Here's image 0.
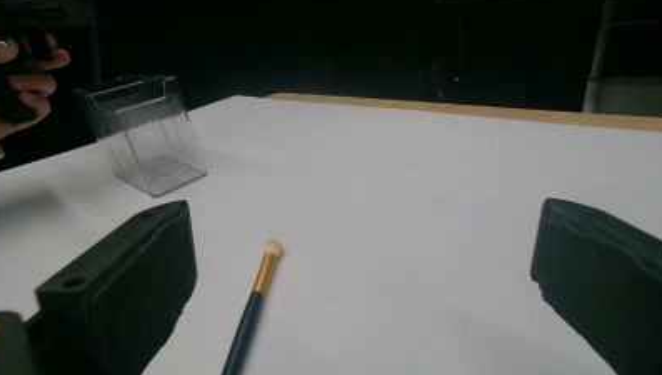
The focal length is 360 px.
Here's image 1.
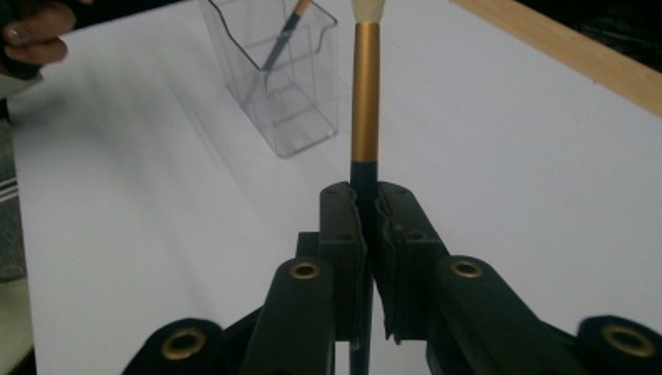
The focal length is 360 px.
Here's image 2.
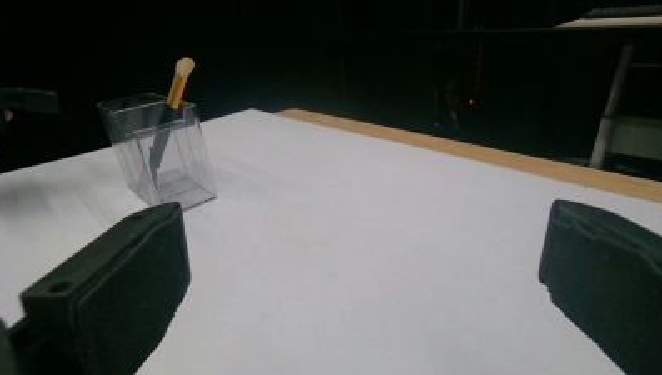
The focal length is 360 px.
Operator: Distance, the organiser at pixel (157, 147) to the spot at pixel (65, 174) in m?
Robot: 0.244m.
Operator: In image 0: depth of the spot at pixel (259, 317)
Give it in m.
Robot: 0.188m.
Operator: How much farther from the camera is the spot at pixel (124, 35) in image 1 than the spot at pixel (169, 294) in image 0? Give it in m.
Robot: 0.348m.
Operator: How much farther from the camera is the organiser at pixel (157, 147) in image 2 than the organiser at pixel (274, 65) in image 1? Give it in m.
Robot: 0.096m.
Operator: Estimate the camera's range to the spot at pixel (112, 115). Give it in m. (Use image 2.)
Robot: 0.361m.
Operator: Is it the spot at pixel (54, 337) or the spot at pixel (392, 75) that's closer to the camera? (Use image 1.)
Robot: The spot at pixel (54, 337).
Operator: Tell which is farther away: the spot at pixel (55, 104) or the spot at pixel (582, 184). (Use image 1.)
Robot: The spot at pixel (55, 104).
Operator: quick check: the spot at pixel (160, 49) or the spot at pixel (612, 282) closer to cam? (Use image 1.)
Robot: The spot at pixel (612, 282).
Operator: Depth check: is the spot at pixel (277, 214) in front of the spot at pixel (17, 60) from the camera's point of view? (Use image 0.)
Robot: Yep.
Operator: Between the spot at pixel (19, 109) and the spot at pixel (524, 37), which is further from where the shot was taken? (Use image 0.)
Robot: The spot at pixel (524, 37).
